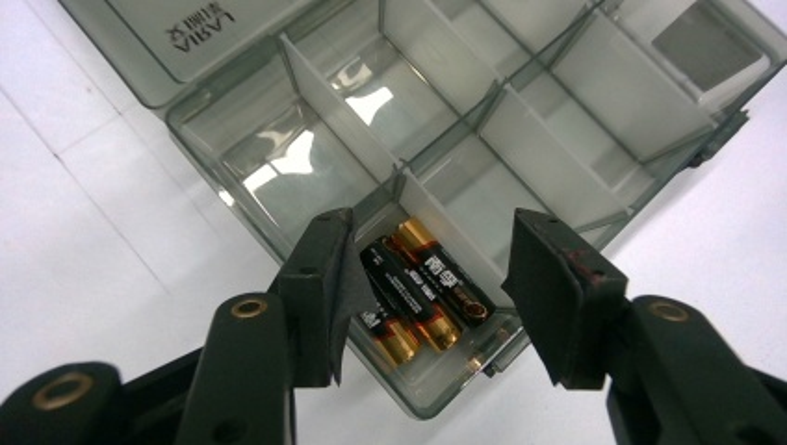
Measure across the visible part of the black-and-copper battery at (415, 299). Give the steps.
True size ≈ 4.8 cm
Edge pixels: (369, 247), (454, 343)
Apparent size = √((454 − 369)² + (343 − 247)²) = 128 px
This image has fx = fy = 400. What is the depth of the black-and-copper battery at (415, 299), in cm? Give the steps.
Distance = focal length × true size / apparent size = 400 × 4.8 / 128 = 15.0 cm
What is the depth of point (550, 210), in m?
0.177
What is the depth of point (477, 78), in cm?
15.2
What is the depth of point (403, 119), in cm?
18.0
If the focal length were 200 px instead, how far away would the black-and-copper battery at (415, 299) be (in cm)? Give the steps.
Distance = focal length × true size / apparent size = 200 × 4.8 / 128 = 7.5 cm
